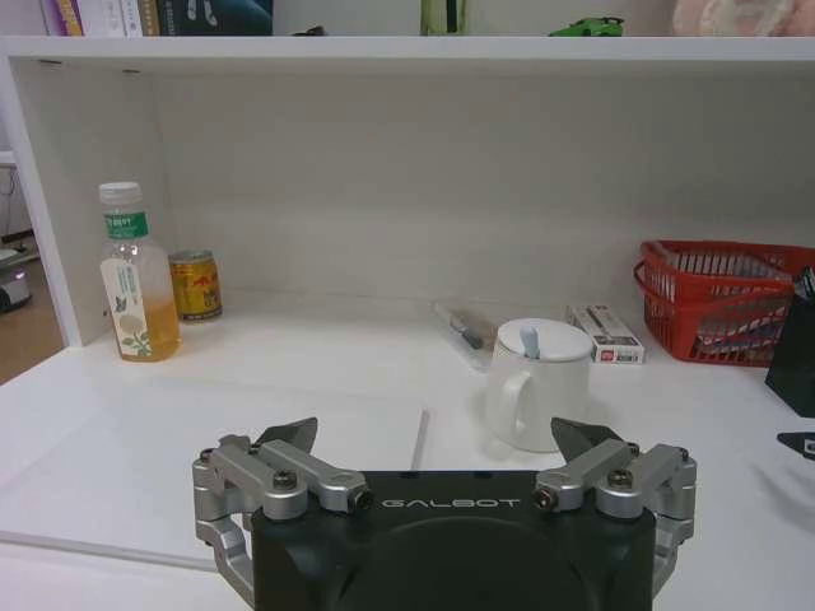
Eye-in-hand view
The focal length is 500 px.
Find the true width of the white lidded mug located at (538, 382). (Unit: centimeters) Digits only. 9.1
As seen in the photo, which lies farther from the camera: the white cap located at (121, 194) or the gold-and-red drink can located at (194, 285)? gold-and-red drink can
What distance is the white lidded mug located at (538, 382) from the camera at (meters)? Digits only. 0.424
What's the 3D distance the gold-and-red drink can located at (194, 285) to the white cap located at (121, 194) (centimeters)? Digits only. 17.0
